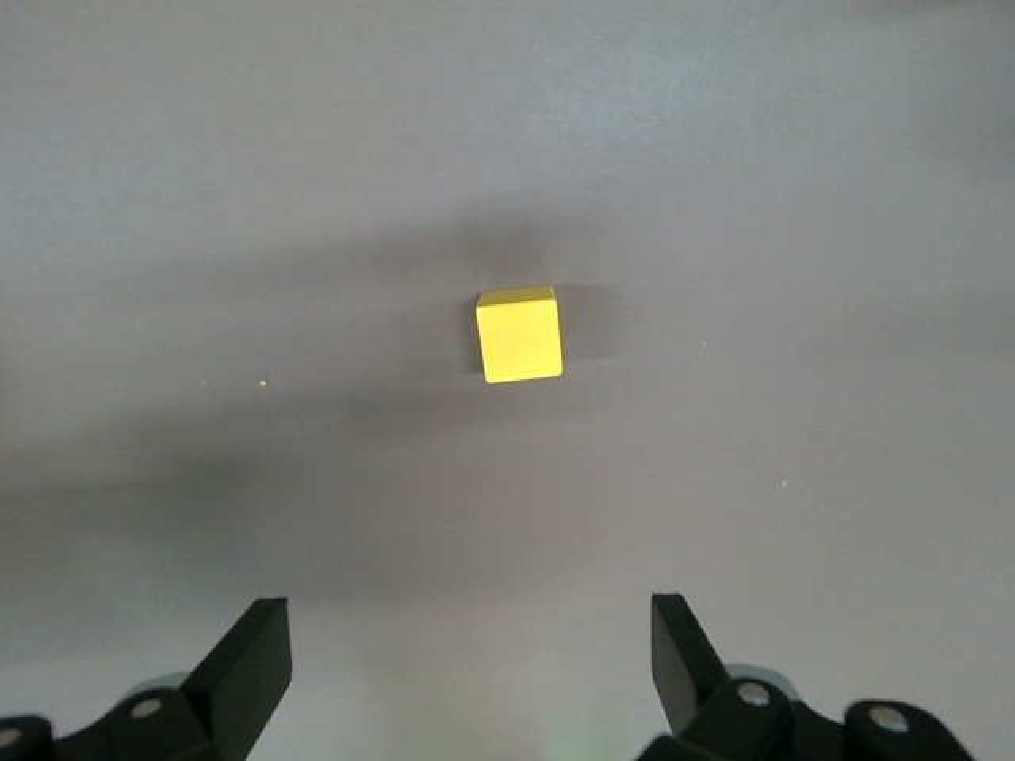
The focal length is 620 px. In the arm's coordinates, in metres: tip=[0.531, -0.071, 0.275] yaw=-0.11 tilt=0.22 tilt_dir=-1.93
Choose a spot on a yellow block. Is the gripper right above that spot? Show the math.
Yellow block: at (519, 336)
Going straight down, the gripper lands at: (509, 357)
Error right in the picture: about 0.006 m
Error up in the picture: about 0.014 m
Picture right, in the arm's axes = (cos(yaw), sin(yaw)) = (cos(-0.11), sin(-0.11)) = (0.994, -0.110)
Picture up, in the arm's axes = (-sin(yaw), cos(yaw)) = (0.110, 0.994)
Move = error right * picture right + error up * picture up = 0.006 * (0.994, -0.110) + 0.014 * (0.110, 0.994) = (0.008, 0.013) m
Goal = tip + move = (0.531, -0.071) + (0.008, 0.013) = (0.539, -0.058) m
Distance to move = sqrt(0.008^2 + 0.013^2) = 0.015 m
Lined up (within 0.02 m)? 0.015 < 0.02, so yes
